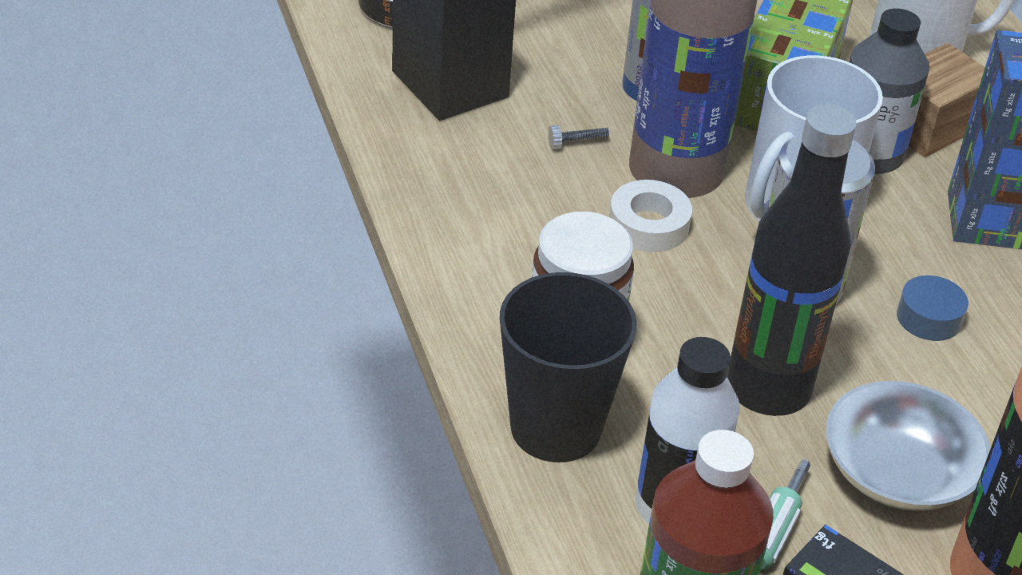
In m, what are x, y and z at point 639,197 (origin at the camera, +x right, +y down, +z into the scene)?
(0.097, -0.068, 1.312)

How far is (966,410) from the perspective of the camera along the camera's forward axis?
114.9 centimetres

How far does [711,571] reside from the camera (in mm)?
957

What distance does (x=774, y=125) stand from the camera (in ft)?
4.147

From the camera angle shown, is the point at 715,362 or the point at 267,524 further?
the point at 267,524

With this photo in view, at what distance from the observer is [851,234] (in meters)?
1.205

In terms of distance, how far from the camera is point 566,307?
1.132 metres

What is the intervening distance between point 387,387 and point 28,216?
63.6cm

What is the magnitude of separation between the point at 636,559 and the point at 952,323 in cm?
31.4

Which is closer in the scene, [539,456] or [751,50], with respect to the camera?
[539,456]

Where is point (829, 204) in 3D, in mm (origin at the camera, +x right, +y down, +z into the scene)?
(196, -51, 1068)

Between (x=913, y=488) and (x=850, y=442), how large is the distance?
5.1cm

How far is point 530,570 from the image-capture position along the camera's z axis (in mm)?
1070

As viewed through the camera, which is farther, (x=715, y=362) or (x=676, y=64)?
(x=676, y=64)

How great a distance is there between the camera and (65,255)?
2.522m

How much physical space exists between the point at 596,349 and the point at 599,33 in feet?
1.432

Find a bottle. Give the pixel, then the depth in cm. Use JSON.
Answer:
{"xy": [896, 83], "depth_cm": 131.4}

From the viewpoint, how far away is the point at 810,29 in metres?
1.390
